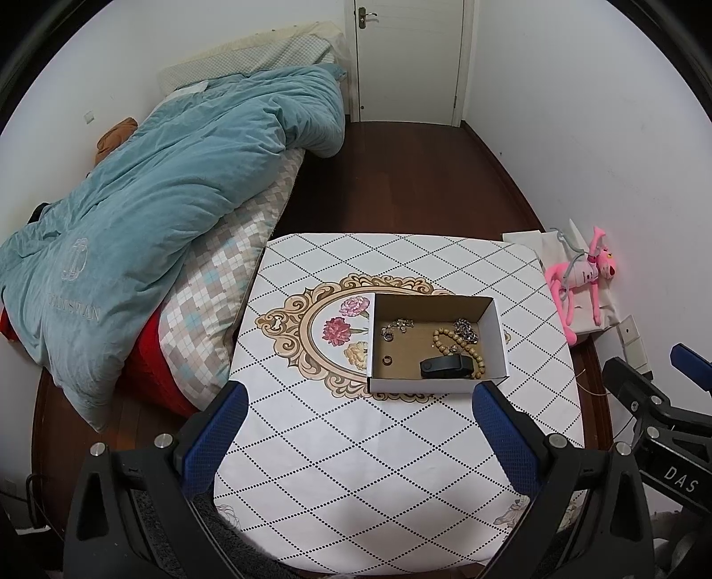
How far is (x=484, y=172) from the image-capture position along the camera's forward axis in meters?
1.45

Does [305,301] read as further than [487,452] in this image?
Yes

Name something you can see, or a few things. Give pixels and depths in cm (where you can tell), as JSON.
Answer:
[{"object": "patterned cloth", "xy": [357, 444], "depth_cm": 32.0}, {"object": "silver chain", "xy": [465, 329]}, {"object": "wooden bead bracelet", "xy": [440, 340]}, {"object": "small ring", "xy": [388, 359]}, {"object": "black band", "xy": [447, 368]}, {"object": "thin necklace", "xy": [395, 325]}]

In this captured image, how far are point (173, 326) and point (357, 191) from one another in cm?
116.3

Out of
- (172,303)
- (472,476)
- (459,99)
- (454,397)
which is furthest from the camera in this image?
(459,99)

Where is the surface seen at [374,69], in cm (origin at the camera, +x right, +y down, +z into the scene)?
(11.4, -172.9, 147.2)

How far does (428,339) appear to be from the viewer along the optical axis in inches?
15.60

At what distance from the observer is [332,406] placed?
34.9 cm

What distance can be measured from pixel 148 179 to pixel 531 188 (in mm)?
1506

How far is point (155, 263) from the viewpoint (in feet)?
1.13

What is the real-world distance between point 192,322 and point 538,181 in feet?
4.74

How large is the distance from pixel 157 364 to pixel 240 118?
22.31 inches

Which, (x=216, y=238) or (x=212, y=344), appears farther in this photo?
(x=216, y=238)

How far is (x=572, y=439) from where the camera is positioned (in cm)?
28.8

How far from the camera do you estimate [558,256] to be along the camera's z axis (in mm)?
787

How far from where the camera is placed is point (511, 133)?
1.16m

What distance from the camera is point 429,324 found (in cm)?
41.0

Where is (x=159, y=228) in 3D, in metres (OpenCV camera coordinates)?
(-0.322, -0.120, 0.343)
